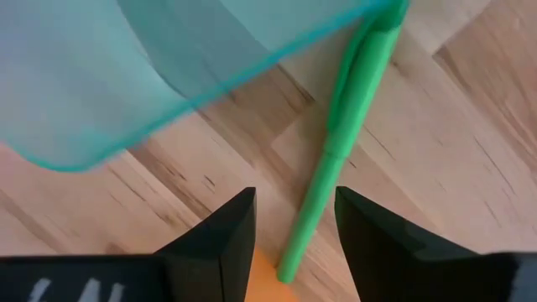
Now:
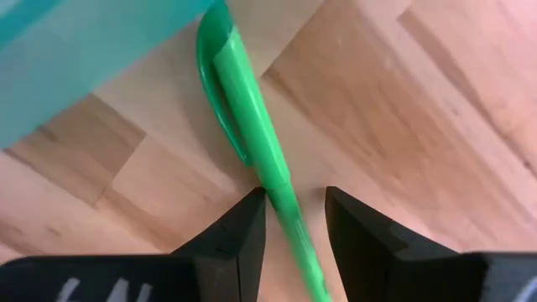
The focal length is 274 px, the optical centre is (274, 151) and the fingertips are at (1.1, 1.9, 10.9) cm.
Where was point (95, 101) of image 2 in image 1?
[279, 69]
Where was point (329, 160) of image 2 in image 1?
[479, 138]
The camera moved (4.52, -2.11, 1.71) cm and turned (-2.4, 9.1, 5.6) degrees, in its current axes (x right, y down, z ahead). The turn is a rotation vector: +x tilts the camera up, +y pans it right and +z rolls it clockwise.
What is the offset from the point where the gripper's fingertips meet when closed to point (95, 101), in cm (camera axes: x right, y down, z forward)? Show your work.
Same point in image 1: (279, 69)
Lens distortion: small
Corrected for the turn = (279, 69) rotated by (2.4, -9.1, -5.6) degrees = (226, 57)
Shift in x = 226 − 95 = 131 px
Pixels from centre = 226 − 274 = -48 px
Depth = (focal length × move right − pixels from centre × move ahead) / shift = (274 × 4.52 − (-48) × 1.71) / 131 = (1238.48 − (-82.08)) / 131 = 1320.56 / 131 = 10.1 cm
Right of the camera = (x − centre x) × depth / focal length = (95 − 274) × 10.1 / 274 = -6.6 cm
Down from the camera = (y − centre y) × depth / focal length = (101 − 151) × 10.1 / 274 = -1.8 cm
From the fingertips = (right, down, depth) − fingertips = (-6.6, -1.8, 10.1) − (1.1, 1.9, 10.9) = (-7.7, -3.7, -0.8) cm
Would closing now pinch that exact spot? no
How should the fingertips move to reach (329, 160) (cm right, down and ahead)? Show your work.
Same point in image 1: (479, 138)
Lens distortion: small
Corrected for the turn = (479, 138) rotated by (2.4, -9.1, -5.6) degrees = (416, 112)
Shift in x = 416 − 329 = 87 px
Pixels from centre = 416 − 274 = 142 px
Depth = (focal length × move right − pixels from centre × move ahead) / shift = (274 × 4.52 − 142 × 1.71) / 87 = (1238.48 − 242.82) / 87 = 995.66 / 87 = 11.4 cm
Right of the camera = (x − centre x) × depth / focal length = (329 − 274) × 11.4 / 274 = 2.3 cm
Down from the camera = (y − centre y) × depth / focal length = (160 − 151) × 11.4 / 274 = 0.4 cm
From the fingertips = (right, down, depth) − fingertips = (2.3, 0.4, 11.4) − (1.1, 1.9, 10.9) = (1.2, -1.5, 0.5) cm
Would closing now pinch that exact spot? maybe
